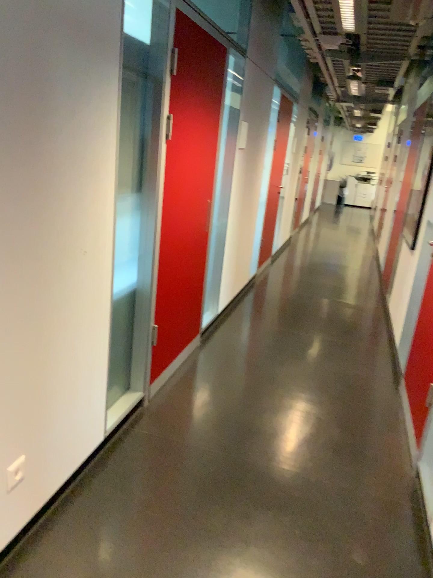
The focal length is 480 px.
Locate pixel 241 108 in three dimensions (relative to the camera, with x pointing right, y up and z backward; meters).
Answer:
(0.20, 1.39, -3.83)

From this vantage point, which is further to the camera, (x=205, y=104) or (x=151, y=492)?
(x=205, y=104)

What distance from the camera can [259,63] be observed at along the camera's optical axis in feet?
13.5

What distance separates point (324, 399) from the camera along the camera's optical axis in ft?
10.2

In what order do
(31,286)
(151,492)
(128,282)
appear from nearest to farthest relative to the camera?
(31,286) < (151,492) < (128,282)

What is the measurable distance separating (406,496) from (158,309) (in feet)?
5.21

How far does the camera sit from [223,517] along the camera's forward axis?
79.8 inches

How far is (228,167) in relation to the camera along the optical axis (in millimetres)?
3760

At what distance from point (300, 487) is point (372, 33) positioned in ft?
9.32

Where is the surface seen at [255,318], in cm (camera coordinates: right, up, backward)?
(37, -33, -448)

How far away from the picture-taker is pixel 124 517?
197 cm

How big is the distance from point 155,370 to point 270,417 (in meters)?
0.75

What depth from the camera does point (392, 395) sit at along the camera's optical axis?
3238mm

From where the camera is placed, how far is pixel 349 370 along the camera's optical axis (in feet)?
11.7

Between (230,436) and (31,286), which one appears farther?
(230,436)

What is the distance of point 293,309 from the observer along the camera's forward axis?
494cm

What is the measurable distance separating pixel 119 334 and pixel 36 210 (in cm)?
114

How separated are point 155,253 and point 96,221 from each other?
0.69 m

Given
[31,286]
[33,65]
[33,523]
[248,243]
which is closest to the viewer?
[33,65]

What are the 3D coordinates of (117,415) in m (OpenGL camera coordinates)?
(-0.52, -0.70, -2.55)

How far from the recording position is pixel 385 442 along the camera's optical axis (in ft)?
8.85

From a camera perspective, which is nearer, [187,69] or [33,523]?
[33,523]

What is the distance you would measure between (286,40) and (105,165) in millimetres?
3707
